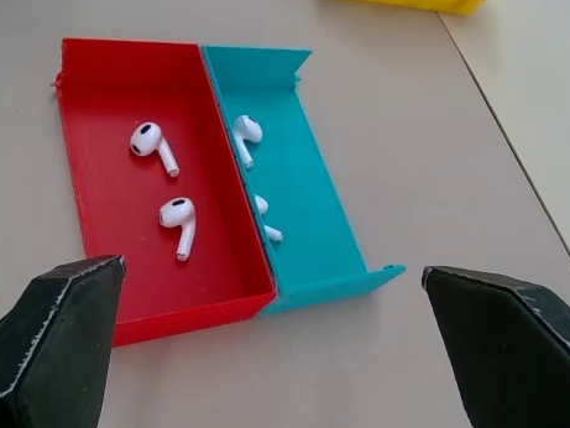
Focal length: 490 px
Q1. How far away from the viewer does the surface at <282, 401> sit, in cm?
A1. The depth is 22.2 centimetres.

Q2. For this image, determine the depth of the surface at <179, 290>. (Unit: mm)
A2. It's 228 millimetres away.

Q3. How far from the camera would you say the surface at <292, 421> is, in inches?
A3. 8.6 inches.

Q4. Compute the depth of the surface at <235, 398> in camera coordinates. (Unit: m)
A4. About 0.214 metres from the camera.

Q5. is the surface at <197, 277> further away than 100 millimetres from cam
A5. Yes

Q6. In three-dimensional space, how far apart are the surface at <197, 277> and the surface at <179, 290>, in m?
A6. My estimate is 0.011 metres.

